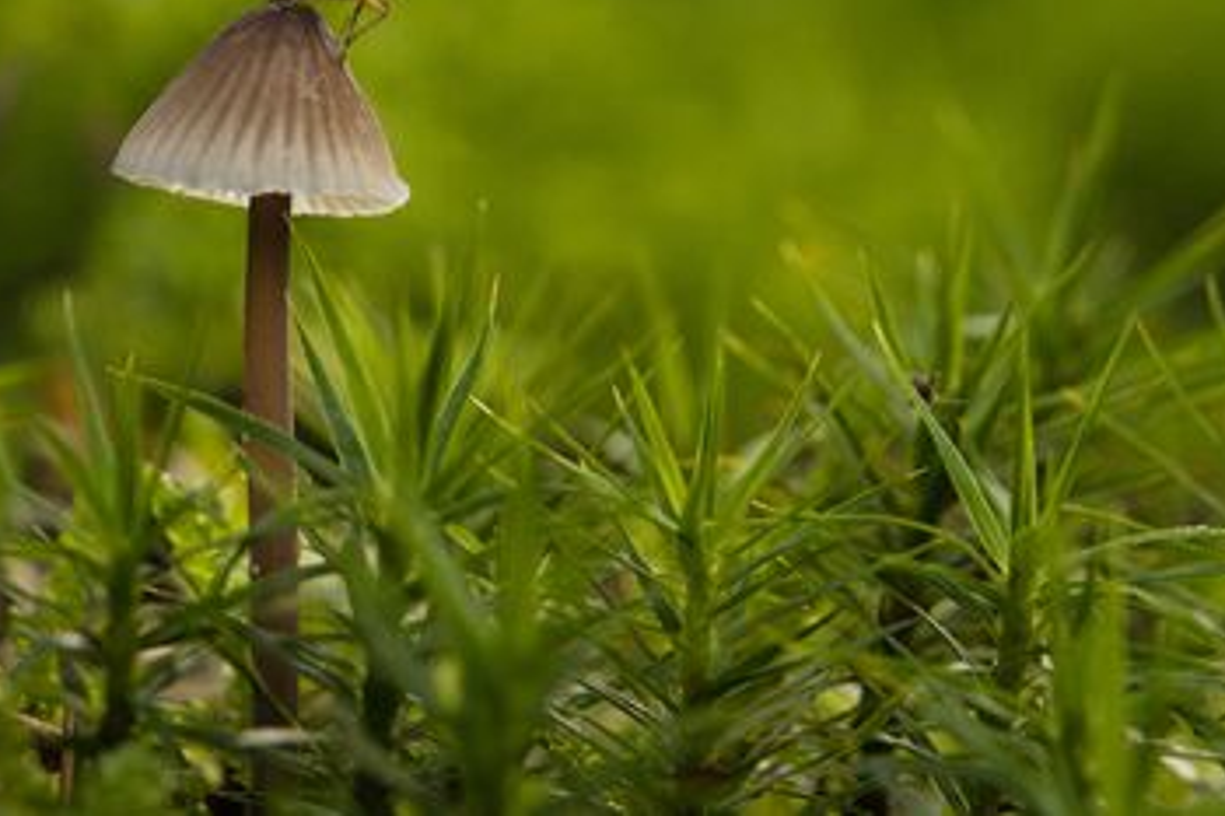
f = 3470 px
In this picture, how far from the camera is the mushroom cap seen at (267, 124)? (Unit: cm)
Depth: 13 cm.
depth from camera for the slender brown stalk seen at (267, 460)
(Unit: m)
About 0.13 m.
